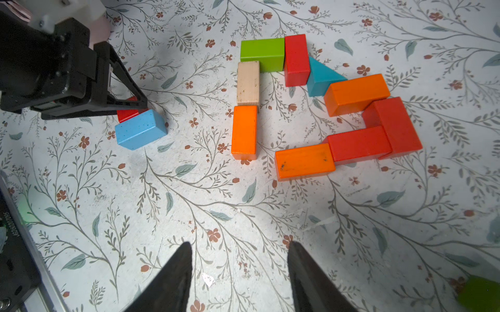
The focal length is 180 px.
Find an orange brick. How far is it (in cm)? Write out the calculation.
Pixel: (243, 143)
Edge pixels: (232, 132), (256, 132)
Size in pixels = 256 - 232 = 24 px
Actual size ≈ 2.9 cm
Depth = focal length · actual size / size in pixels = 180 · 2.9 / 24 = 21.8 cm
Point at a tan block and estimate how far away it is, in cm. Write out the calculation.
Pixel: (249, 68)
Edge pixels: (248, 61), (248, 105)
Size in pixels = 105 - 61 = 44 px
Actual size ≈ 6.0 cm
Depth = focal length · actual size / size in pixels = 180 · 6.0 / 44 = 24.5 cm
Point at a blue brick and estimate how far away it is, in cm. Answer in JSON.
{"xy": [143, 129], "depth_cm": 23.1}
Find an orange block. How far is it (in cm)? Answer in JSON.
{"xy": [349, 95], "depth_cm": 20.7}
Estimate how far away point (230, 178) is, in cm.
22.8
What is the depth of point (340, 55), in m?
0.26
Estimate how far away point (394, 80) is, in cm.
23.5
